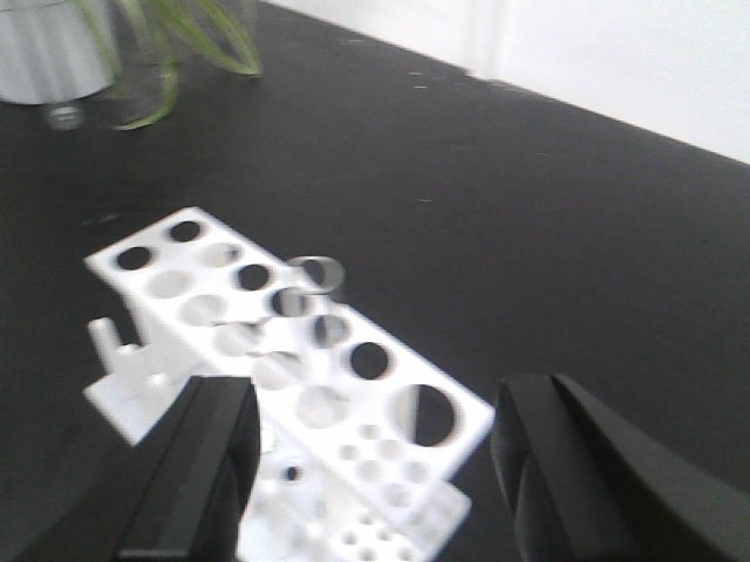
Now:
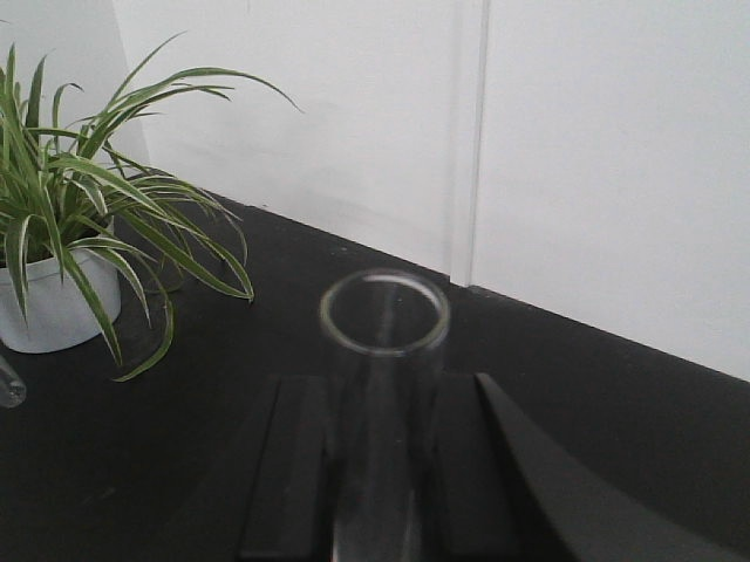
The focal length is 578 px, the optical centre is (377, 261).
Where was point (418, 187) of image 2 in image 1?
out of view
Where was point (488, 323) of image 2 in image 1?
[506, 112]
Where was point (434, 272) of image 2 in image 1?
[450, 66]
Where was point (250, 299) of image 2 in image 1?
[254, 74]
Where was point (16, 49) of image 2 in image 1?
out of view
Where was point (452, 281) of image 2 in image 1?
[470, 74]
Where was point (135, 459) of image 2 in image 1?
[135, 194]
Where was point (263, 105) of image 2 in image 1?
out of view
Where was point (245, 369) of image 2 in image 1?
[249, 132]
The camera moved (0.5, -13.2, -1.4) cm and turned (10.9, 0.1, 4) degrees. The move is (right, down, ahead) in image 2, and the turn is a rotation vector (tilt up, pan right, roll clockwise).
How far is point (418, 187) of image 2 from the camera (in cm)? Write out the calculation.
In image 1: out of view, so can't triangulate
Estimated depth ~ 79.5 cm
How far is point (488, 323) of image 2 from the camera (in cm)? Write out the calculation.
In image 1: (506, 112)
Lens distortion: small
Corrected for the turn = (506, 112) rotated by (-10.9, -0.1, -4) degrees = (494, 217)
Shift in y = 217 - 323 = -106 px
Pixels from centre = 217 - 261 = -44 px
Depth = (focal length * move down - pixels from centre * move ahead) / shift = (578 * (-13.2) - (-44) * (-1.4)) / (-106) = (-7629.6 - 61.6) / (-106) = -7691.2 / (-106) = 72.6 cm
